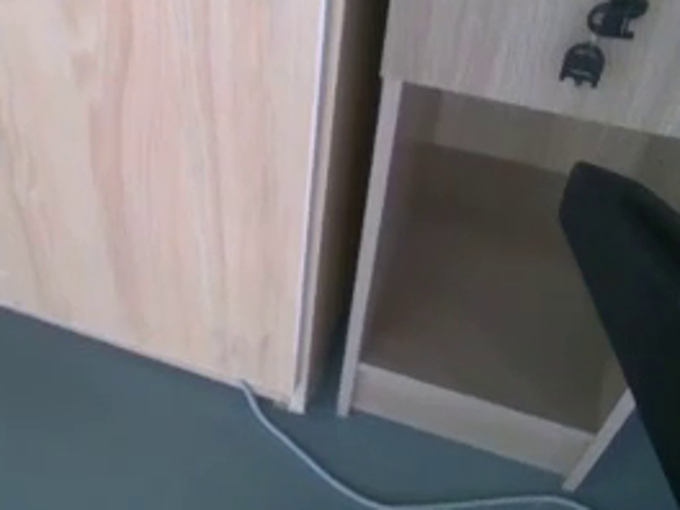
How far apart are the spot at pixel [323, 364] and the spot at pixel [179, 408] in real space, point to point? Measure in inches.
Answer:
roughly 7.1 in
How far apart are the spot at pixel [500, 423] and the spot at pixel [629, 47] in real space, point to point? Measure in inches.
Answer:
roughly 20.2 in
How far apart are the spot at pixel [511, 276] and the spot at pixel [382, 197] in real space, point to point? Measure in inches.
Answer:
roughly 14.1 in
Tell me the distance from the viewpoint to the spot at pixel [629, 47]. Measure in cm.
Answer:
Roughly 58.5 cm.
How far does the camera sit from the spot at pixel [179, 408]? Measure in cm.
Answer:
101.9 cm from the camera.
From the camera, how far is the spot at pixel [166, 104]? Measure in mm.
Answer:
Looks like 689 mm.
